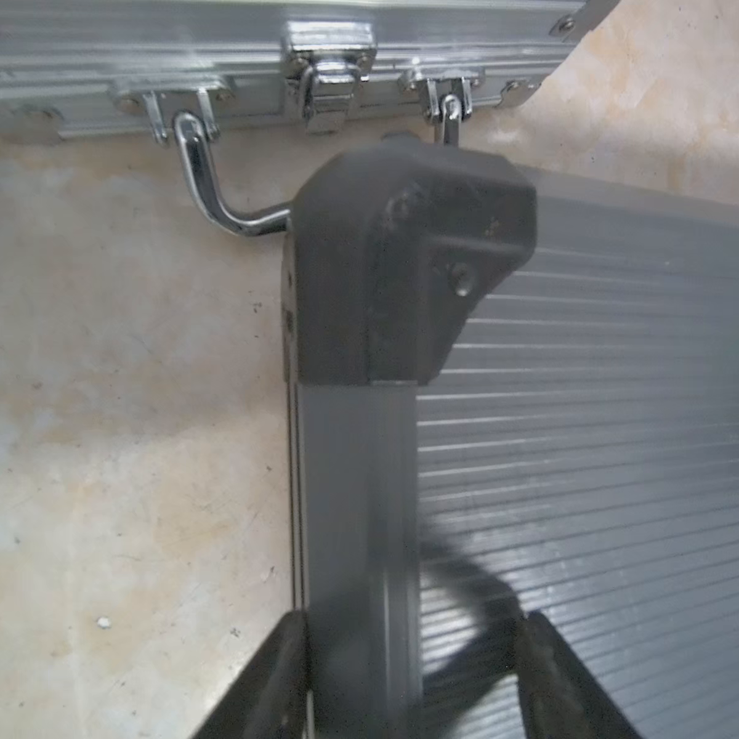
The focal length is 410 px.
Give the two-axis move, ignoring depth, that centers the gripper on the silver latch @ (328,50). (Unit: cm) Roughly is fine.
Approximately 2 centimetres left and 11 centimetres up.

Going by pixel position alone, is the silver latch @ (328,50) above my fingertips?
Yes.

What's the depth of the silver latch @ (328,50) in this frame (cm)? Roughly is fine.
Depth: 12 centimetres.

